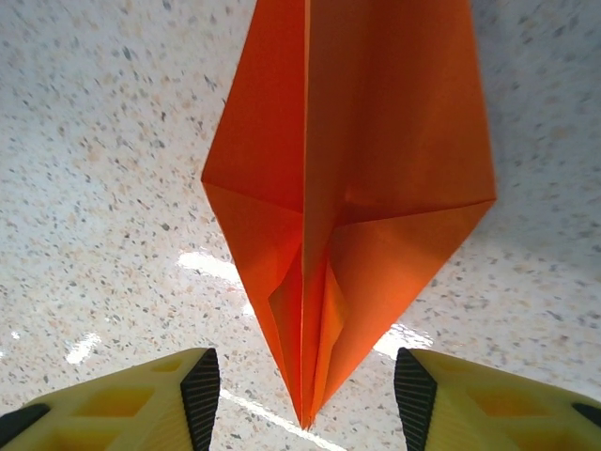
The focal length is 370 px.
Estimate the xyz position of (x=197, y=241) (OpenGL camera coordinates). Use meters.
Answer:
(-0.046, -0.005, -0.164)

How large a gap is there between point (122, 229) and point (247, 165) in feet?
0.327

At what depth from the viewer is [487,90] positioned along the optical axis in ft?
0.389

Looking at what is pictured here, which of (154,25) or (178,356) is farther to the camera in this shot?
(154,25)

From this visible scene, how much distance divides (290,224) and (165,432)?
0.069m

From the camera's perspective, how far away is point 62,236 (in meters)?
0.187

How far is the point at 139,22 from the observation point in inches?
5.80

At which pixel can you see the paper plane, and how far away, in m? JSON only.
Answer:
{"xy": [357, 169], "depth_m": 0.122}

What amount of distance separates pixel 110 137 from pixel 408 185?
0.132m

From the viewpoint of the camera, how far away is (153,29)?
0.146m

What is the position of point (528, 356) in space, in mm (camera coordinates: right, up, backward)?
(84, -47, -135)

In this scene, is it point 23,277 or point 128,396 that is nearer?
point 128,396

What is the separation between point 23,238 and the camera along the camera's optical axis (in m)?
0.195

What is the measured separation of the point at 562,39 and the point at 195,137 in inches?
5.17

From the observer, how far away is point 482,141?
0.366ft

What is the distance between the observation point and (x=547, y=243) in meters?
0.124

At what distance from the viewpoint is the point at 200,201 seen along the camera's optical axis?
159 mm

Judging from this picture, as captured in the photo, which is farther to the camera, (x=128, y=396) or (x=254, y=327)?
(x=254, y=327)
